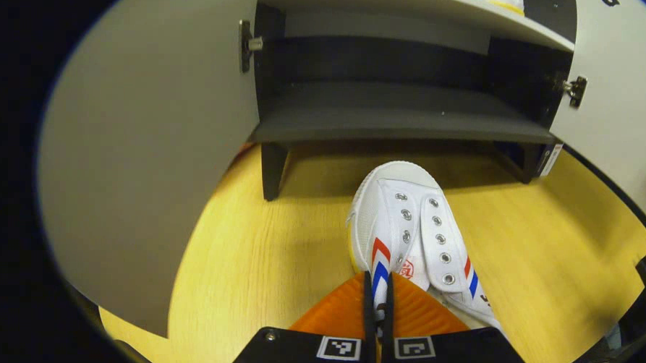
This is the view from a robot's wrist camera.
Question: What distance is there between the open shoe cabinet located at 393,124 and the wooden floor located at 262,254?
1: 36.1 cm 2: 21.0 cm 3: 62.1 cm 4: 12.2 cm
Answer: 2

Question: the camera and the spot at pixel 346,135 more than 40 cm apart?
1: No 2: Yes
Answer: 1

Question: What's the camera's distance to the open shoe cabinet located at 393,124?
1: 21.9 cm 2: 11.4 cm
Answer: 1

Question: How far apart are the spot at pixel 290,275 and the white shoe located at 407,233 in real space, point to point?
1: 28.4 cm 2: 13.2 cm
Answer: 2

Question: What's the depth of the white shoe located at 407,233 in this frame?
1: 3.6 cm 2: 9.6 cm 3: 15.7 cm 4: 5.8 cm
Answer: 3

Question: Which has the larger distance to the camera, the wooden floor located at 262,254 or the spot at pixel 367,200?
1: the spot at pixel 367,200 2: the wooden floor located at 262,254
Answer: 2

Question: Is the distance from the camera to the spot at pixel 290,275 greater than the distance to the spot at pixel 367,285?
1: No 2: Yes
Answer: 2

Question: Please compute the straight-line distance between the spot at pixel 461,26 and the spot at pixel 296,171.
1: 149.9 cm 2: 22.9 cm 3: 80.1 cm 4: 42.8 cm
Answer: 4

